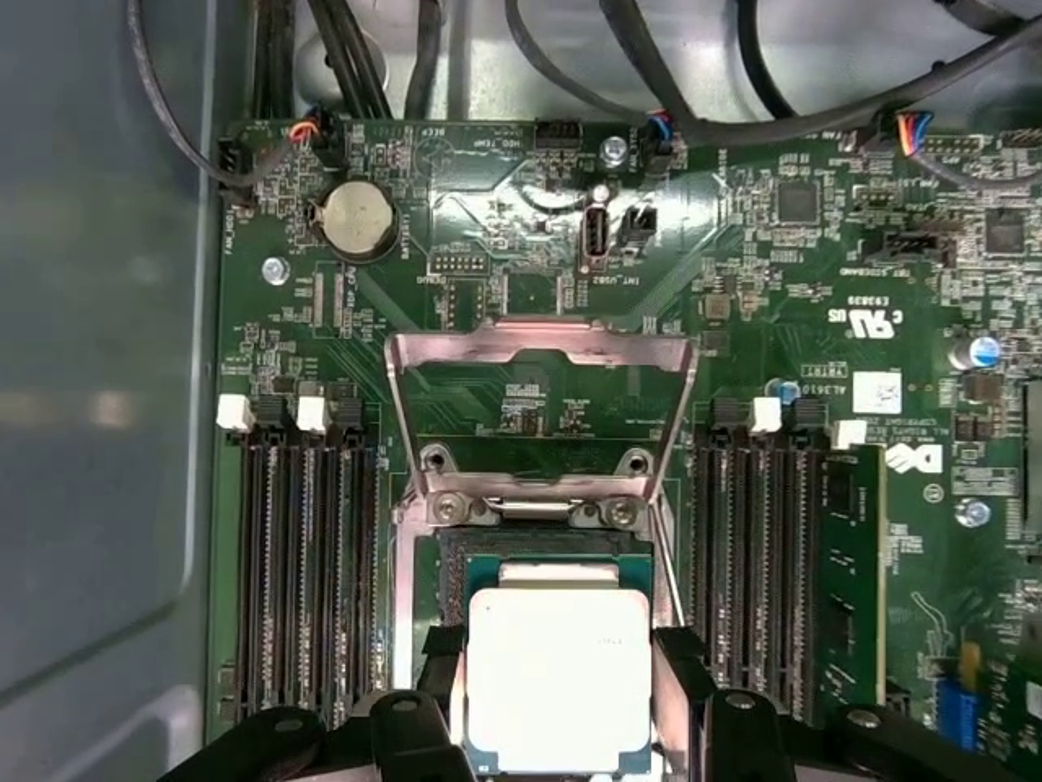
[request] Estimate the distance between the camera and the white sticker at [876, 390]. Use inches. Round it. Digits only.
[reply] 7
[request] Please report the distance between the lens and the green motherboard. Use inches. Round it. Digits only.
[reply] 7
